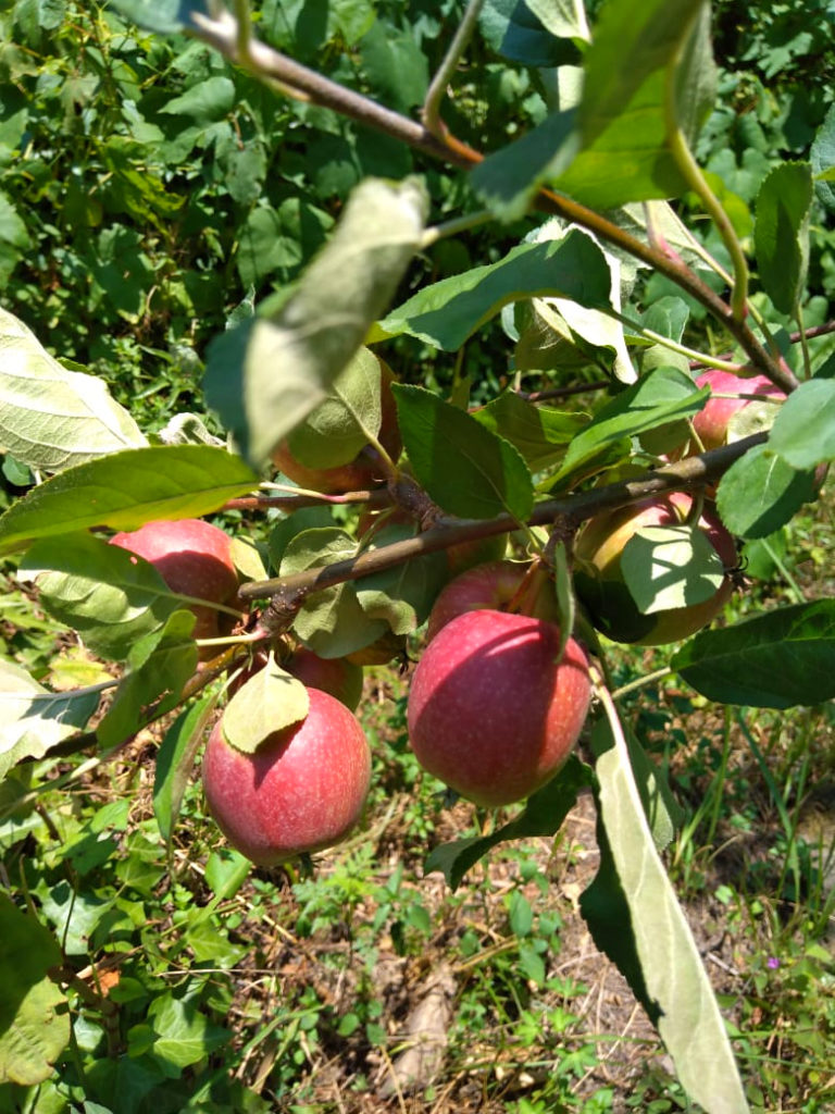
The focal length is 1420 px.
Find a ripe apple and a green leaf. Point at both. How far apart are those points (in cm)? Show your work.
Ripe apple: at (497, 705), depth ≈ 57.9 cm
Green leaf: at (315, 321), depth ≈ 38.1 cm
Offset across the image ≈ 13.7 cm
Depth offset = 57.9 - 38.1 = 19.8 cm
Total distance = √(offset across the image² + depth offset²) = √(13.7² + 19.8²) = 24.1 cm
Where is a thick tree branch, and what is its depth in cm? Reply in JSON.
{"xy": [469, 158], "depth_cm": 47.6}
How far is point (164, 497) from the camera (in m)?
0.578
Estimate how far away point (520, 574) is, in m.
0.633
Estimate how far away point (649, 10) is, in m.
0.384
